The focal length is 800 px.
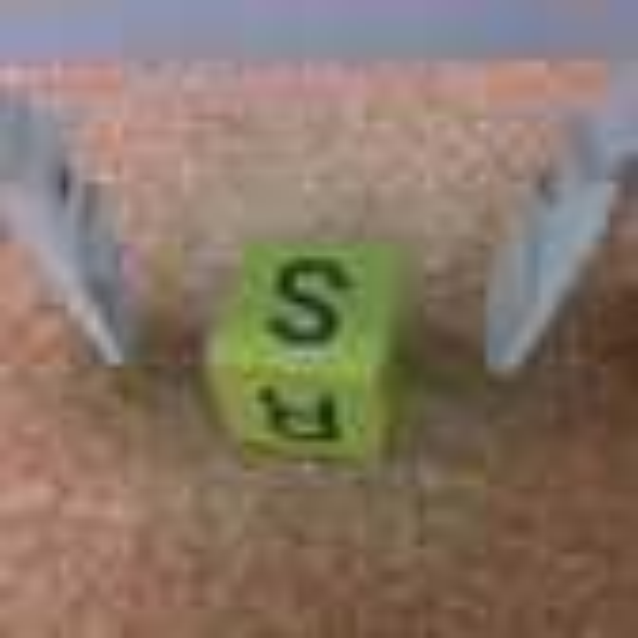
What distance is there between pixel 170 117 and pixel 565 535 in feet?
0.549

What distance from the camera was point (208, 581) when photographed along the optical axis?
162 mm

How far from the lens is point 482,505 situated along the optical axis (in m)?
0.169

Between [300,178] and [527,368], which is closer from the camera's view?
[527,368]

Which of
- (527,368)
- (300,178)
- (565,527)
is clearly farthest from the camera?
(300,178)

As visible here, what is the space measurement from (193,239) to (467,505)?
10.3cm

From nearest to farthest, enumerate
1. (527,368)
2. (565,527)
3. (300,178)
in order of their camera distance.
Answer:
1. (565,527)
2. (527,368)
3. (300,178)

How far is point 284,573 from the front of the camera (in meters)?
0.162

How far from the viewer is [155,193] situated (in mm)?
229

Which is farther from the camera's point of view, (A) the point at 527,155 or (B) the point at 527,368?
(A) the point at 527,155

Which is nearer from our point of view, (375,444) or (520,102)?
(375,444)

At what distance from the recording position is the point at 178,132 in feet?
0.801

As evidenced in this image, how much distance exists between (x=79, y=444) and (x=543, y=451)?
0.340 ft

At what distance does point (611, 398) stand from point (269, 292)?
0.269 ft

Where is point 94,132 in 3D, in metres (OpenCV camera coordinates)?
(-0.071, -0.058, 0.246)

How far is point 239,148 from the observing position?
239 mm

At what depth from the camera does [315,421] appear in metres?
0.167

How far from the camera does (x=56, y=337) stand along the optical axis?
0.658ft

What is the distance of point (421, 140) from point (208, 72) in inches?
2.98

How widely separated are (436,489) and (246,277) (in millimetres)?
61

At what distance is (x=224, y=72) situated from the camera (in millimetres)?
260

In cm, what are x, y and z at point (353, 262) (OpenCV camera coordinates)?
(0.6, -1.2, 16.6)

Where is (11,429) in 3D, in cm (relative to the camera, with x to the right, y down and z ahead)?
(-7.3, 2.5, 18.6)
